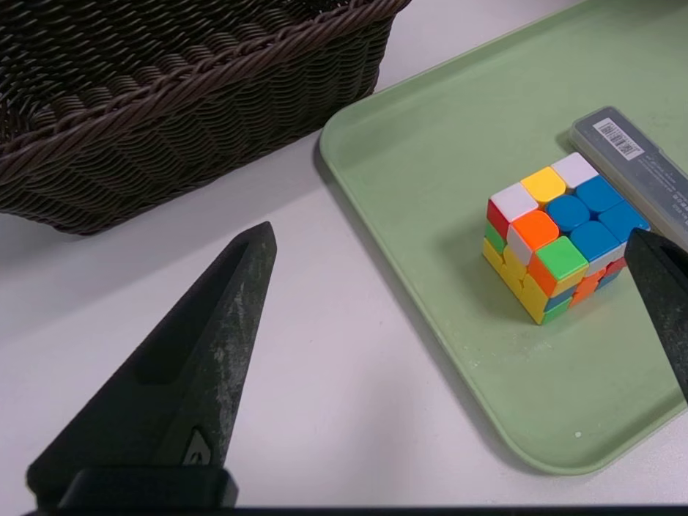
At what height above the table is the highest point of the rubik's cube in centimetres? 5.8
